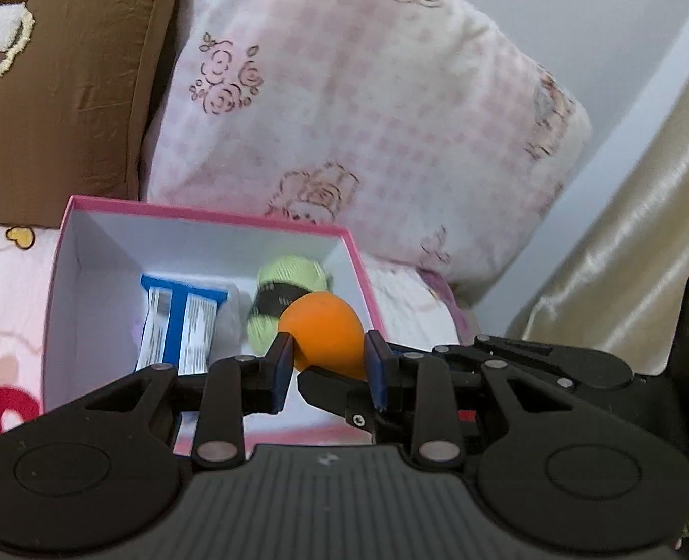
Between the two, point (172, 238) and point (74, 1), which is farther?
point (172, 238)

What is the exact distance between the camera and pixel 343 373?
16.1cm

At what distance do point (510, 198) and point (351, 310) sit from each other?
0.458 metres

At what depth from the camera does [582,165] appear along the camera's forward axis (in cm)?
78.6

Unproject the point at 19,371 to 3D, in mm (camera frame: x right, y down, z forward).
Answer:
(-299, 93, 246)

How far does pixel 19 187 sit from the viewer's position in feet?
0.870

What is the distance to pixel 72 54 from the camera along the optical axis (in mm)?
215

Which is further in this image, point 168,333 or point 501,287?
point 501,287

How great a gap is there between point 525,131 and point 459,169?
0.377 ft

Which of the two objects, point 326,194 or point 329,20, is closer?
point 329,20

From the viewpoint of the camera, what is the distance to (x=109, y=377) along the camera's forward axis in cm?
29.8

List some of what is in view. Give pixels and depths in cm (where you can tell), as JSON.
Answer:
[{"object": "open pink box", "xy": [204, 218], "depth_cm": 33.2}, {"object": "gold curtain", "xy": [652, 212]}, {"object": "blue-and-white packet", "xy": [180, 324], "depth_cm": 30.7}, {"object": "green yarn ball", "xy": [292, 273], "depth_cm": 38.8}, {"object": "orange egg-shaped sponge", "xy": [323, 330], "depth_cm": 16.0}, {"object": "pink checked pillow", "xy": [363, 107], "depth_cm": 37.2}]

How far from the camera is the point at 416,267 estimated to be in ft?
1.929

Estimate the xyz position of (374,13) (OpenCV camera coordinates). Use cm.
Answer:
(3.2, -25.1, 29.4)

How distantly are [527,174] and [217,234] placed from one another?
44.5cm

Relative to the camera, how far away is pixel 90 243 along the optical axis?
12.13 inches

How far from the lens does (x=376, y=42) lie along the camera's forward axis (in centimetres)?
31.9

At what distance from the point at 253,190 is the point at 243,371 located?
0.334 meters
